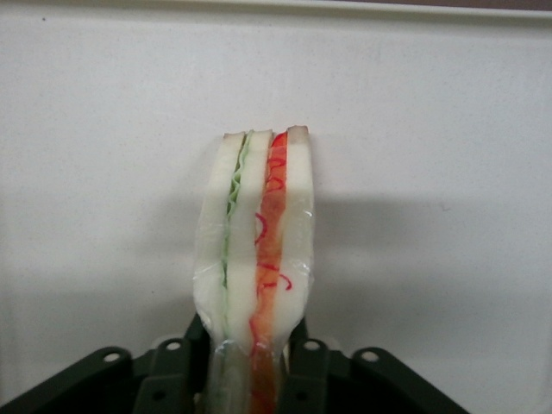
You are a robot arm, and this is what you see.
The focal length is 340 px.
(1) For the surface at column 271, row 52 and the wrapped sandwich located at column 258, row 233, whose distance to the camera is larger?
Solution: It's the surface at column 271, row 52.
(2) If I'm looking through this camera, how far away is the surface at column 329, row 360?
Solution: Around 11.0 cm.
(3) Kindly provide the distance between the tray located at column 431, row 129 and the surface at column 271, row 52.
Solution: Somewhere around 10.1 cm.
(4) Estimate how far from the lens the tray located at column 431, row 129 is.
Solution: Looks like 19.2 cm.
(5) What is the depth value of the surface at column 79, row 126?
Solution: It's 18.3 cm away.
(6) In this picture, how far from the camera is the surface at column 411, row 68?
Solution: Looks like 18.6 cm.
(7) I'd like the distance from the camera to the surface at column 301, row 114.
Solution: 18.7 cm or so.
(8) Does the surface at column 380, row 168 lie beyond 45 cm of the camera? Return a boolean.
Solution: false
